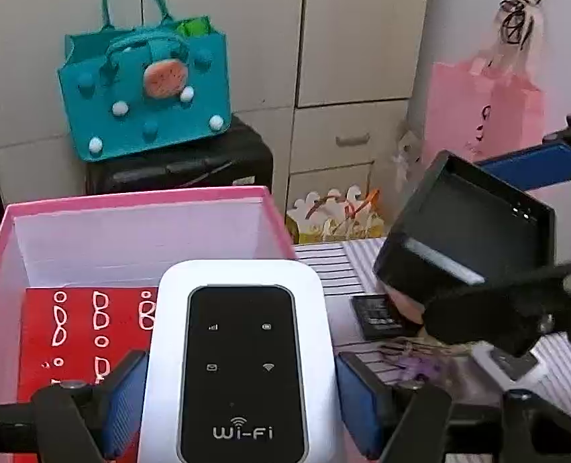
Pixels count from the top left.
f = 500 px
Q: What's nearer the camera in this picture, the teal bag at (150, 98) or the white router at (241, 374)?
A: The white router.
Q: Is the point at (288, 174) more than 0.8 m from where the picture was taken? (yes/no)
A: Yes.
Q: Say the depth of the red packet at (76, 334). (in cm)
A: About 35.3 cm.
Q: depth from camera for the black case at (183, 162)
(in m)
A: About 0.892 m.
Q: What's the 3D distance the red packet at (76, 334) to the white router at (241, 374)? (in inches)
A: About 10.0 in.
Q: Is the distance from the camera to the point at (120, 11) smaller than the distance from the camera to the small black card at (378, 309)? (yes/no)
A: No.
